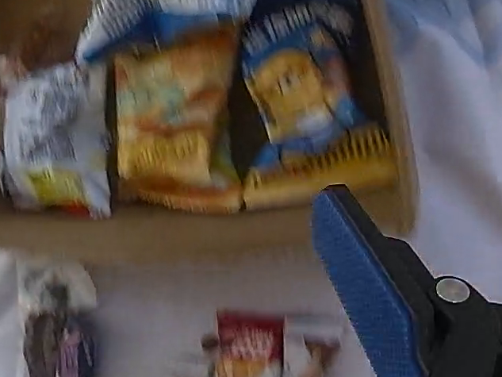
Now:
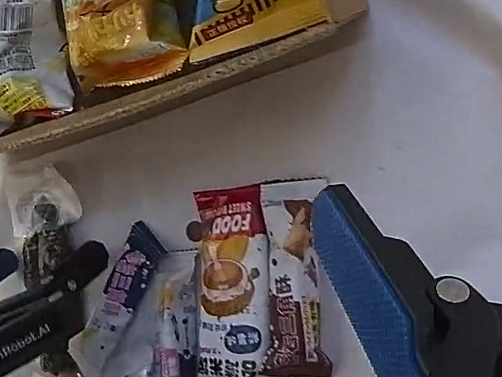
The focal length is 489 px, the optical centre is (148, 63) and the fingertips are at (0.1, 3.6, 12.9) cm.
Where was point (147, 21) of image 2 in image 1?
[209, 154]
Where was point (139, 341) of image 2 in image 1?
out of view
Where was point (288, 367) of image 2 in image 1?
out of view
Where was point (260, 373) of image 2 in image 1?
out of view
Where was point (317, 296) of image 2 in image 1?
out of view
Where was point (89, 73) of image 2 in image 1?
[134, 182]
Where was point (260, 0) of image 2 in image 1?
[322, 160]
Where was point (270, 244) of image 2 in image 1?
[284, 372]
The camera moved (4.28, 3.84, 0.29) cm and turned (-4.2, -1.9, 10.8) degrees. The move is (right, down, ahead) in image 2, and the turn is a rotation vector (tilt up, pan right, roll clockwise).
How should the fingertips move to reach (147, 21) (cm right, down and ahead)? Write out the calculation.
Match in image 1: (209, 154)
Lens distortion: small
Without the rotation = (209, 154) rotated by (4.2, 1.9, -10.8) degrees = (237, 103)
Disparity in x = 237 - 147 = 90 px
Pixels from centre = 237 - 148 = 89 px
Depth = (focal length * move right - pixels from centre * move ahead) / disparity = (489 * 4.28 - 89 * 0.29) / 90 = (2092.92 - 25.81) / 90 = 2067.11 / 90 = 23.0 cm
Right of the camera = (x - centre x) * depth / focal length = (147 - 148) * 23.0 / 489 = 0.0 cm
Down from the camera = (y - centre y) * depth / focal length = (21 - 63) * 23.0 / 489 = -2.0 cm
From the fingertips = (right, down, depth) - fingertips = (0.0, -2.0, 23.0) - (0.1, 3.6, 12.9) = (-0.1, -5.6, 10.1) cm
Between the fingers? no
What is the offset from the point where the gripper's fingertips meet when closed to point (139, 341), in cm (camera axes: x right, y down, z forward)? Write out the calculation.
Match in image 1: out of view, so can't triangulate
Estimated depth: about 21.6 cm
Right of the camera: about -0.4 cm
Down from the camera: about 13.9 cm
From the fingertips = (right, down, depth) - fingertips = (-0.4, 13.9, 21.6) - (0.1, 3.6, 12.9) = (-0.5, 10.3, 8.7) cm
Between the fingers? no
